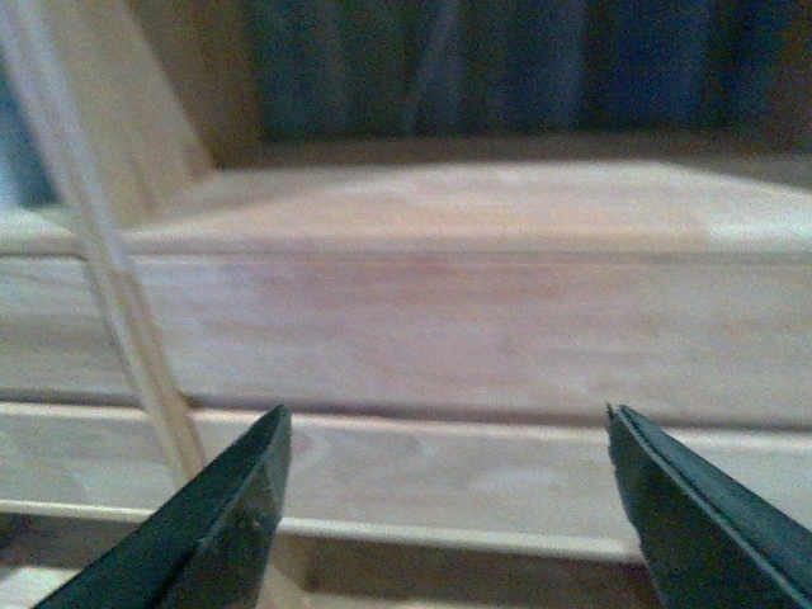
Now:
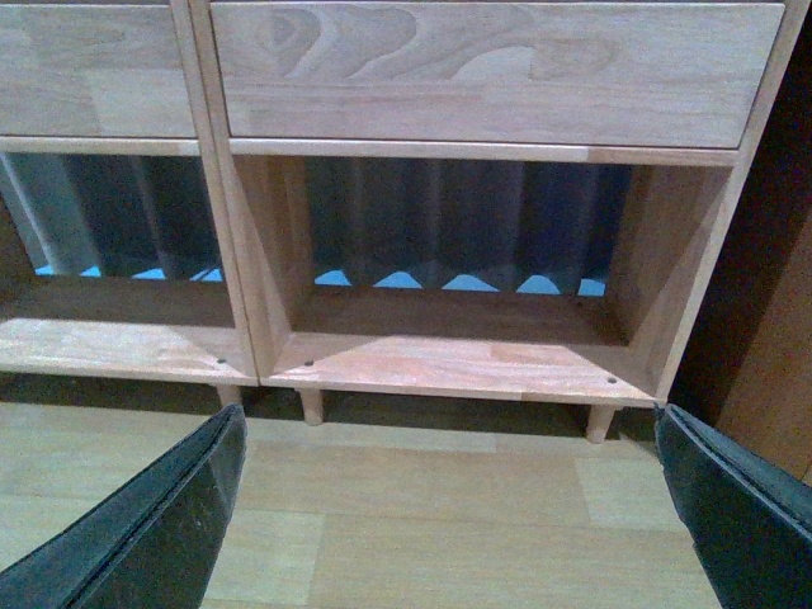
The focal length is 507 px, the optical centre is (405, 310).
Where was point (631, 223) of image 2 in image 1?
hidden
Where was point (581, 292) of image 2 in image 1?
hidden
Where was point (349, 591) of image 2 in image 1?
out of view
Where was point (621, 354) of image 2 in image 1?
hidden
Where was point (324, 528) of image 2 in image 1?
out of view
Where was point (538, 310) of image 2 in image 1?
hidden
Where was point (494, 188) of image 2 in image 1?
hidden
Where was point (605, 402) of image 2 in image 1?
hidden
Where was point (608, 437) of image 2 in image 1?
hidden
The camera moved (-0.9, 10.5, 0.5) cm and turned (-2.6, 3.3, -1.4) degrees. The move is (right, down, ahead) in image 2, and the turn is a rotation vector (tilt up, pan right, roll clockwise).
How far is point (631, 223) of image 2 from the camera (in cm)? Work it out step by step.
In image 1: hidden, so can't triangulate
Depth by eye ≈ 78.6 cm
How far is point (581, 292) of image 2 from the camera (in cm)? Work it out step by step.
In image 1: hidden, so can't triangulate
Depth by eye ≈ 93.8 cm
